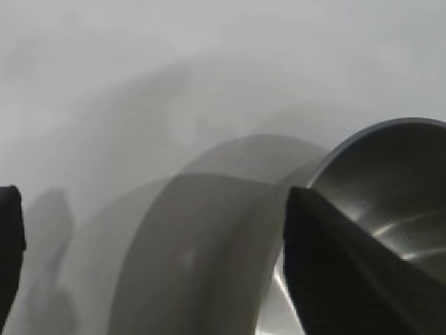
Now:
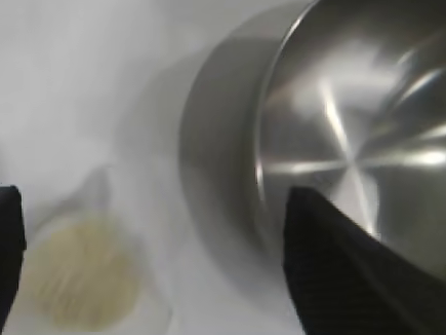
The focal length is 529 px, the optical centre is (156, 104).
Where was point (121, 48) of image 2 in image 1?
[59, 171]
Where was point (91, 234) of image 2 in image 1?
out of view
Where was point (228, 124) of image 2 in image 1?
[177, 279]
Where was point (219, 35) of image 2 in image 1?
[176, 165]
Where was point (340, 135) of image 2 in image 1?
hidden
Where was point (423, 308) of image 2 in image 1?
on the gripper
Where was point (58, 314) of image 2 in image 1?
out of view
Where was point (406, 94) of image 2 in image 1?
hidden
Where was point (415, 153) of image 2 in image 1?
hidden
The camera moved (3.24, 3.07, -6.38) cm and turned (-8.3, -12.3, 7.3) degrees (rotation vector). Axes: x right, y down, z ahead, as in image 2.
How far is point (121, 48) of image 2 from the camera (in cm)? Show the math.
In image 1: (59, 171)
Lens distortion: small
With the camera's turn undone = (59, 171) rotated by (8.3, 12.3, -7.3) degrees = (178, 98)
Shift in x = 178 - 121 = 57 px
Pixels from centre = 178 - 156 = 22 px
Depth = (focal length * move right - pixels from centre * move ahead) / shift = (529 * 3.24 - 22 * (-6.38)) / 57 = (1713.96 - (-140.36)) / 57 = 1854.32 / 57 = 32.5 cm
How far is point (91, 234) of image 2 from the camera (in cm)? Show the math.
In image 1: out of view, so can't triangulate
Depth by eye ≈ 29.8 cm
